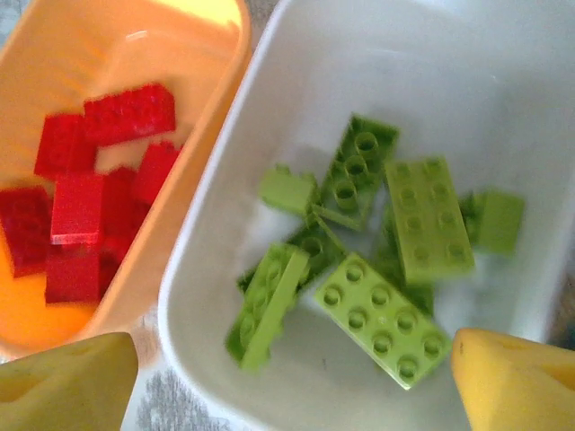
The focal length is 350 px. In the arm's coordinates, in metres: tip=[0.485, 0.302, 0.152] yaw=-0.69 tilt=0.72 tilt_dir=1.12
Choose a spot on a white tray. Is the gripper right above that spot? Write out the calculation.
White tray: pixel (431, 80)
Spot straight below the gripper: (335, 325)
Error right in the picture ≈ 0.071 m
Error up in the picture ≈ 0.152 m
Picture right, in the arm's axes = (cos(yaw), sin(yaw)) = (cos(-0.69), sin(-0.69)) = (0.771, -0.637)
Picture up, in the arm's axes = (-sin(yaw), cos(yaw)) = (0.637, 0.771)
Move = error right × picture right + error up × picture up = 0.071 × (0.771, -0.637) + 0.152 × (0.637, 0.771) = (0.152, 0.072) m
New position = tip + move = (0.485, 0.302) + (0.152, 0.072) = (0.637, 0.374) m
Length of the move = √(0.152² + 0.072²) = 0.168 m
Lined up (within 0.02 m)? 0.168 ≥ 0.02, so no
